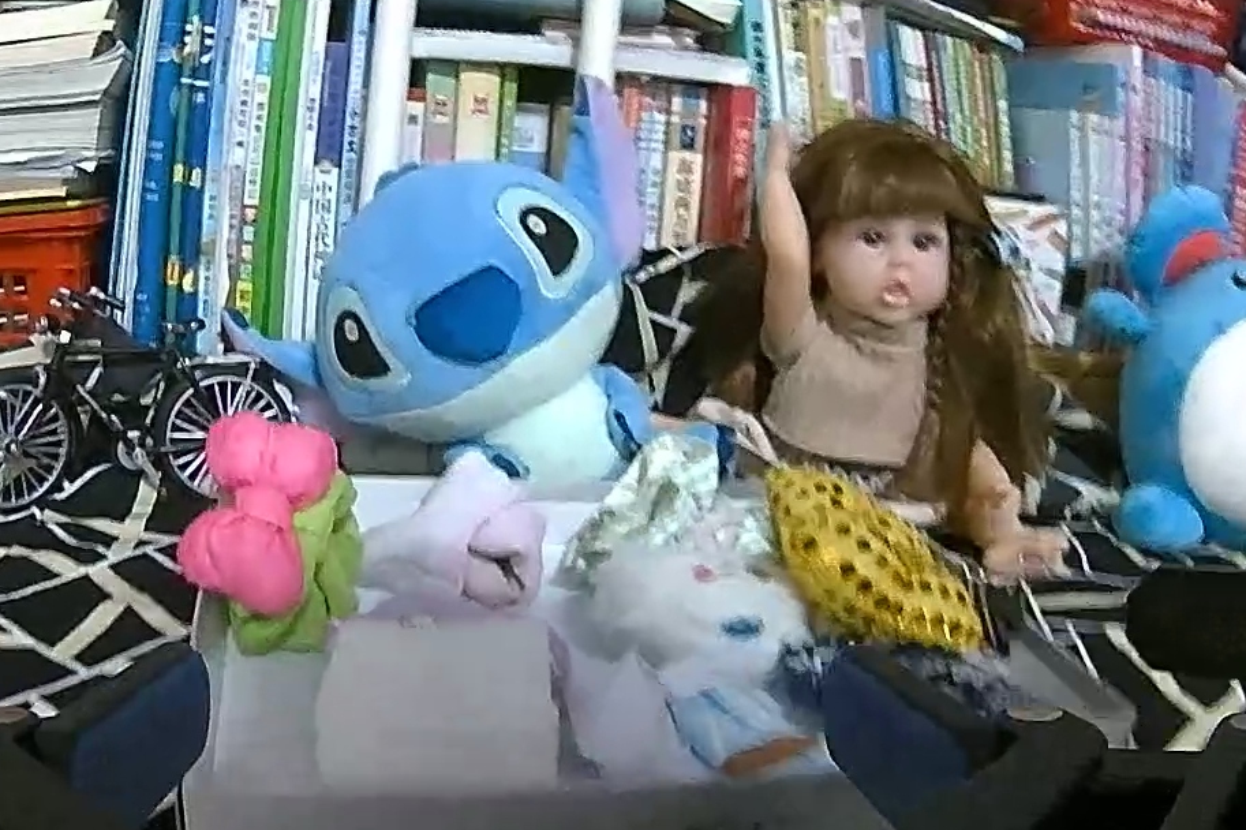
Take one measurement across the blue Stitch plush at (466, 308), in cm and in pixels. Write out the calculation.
True size ≈ 16.5 cm
Endpoints: (398, 170), (555, 487)
Size in the image = √((555 - 398)² + (487 - 170)²) = 354 px
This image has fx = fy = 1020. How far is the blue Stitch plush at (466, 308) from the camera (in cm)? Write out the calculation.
Distance from the camera = focal length · true size / size in the image = 1020 · 16.5 / 354 = 47.5 cm
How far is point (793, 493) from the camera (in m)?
0.41
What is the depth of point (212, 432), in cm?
34.7
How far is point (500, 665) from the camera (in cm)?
27.7
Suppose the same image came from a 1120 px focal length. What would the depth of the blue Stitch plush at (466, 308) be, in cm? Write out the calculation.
Distance from the camera = focal length · true size / size in the image = 1120 · 16.5 / 354 = 52.2 cm
